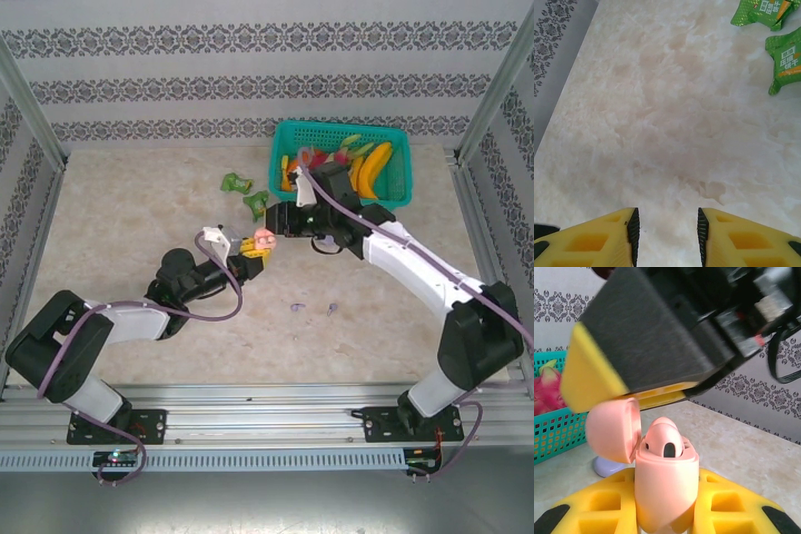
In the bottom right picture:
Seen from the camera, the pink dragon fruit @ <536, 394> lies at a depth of 36.1 centimetres.
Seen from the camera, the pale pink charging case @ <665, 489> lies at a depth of 6.1 centimetres.
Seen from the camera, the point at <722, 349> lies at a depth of 9.2 centimetres.
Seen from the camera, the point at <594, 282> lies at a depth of 59.8 centimetres.
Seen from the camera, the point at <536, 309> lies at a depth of 48.8 centimetres.
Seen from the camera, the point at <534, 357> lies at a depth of 47.8 centimetres.
